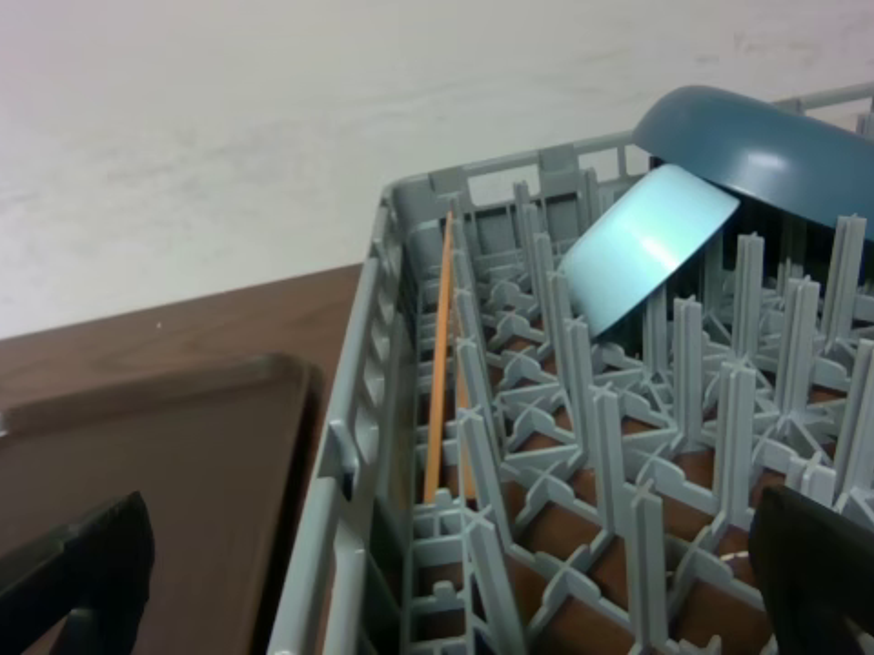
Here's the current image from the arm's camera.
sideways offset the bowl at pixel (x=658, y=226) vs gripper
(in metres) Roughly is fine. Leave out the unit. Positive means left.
-0.11
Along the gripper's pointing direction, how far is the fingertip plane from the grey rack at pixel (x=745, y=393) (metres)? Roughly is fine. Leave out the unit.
0.13
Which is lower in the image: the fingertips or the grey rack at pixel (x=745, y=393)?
the fingertips
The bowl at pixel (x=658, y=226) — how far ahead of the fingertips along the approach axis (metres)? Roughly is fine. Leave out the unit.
0.24
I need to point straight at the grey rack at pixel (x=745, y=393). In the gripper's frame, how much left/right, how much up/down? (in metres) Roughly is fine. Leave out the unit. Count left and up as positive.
(-0.11, -0.05)
